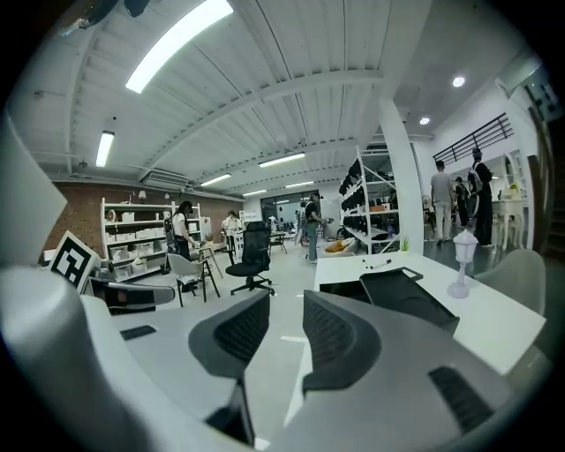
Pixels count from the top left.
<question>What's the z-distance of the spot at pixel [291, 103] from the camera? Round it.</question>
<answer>6 feet.</answer>
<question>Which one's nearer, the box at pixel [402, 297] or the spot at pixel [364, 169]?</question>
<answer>The box at pixel [402, 297].</answer>
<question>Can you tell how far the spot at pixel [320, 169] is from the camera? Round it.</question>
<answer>16 feet.</answer>
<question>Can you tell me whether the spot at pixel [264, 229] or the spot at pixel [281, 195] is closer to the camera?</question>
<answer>The spot at pixel [264, 229].</answer>
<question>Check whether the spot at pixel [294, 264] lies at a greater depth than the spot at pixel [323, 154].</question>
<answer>No.</answer>
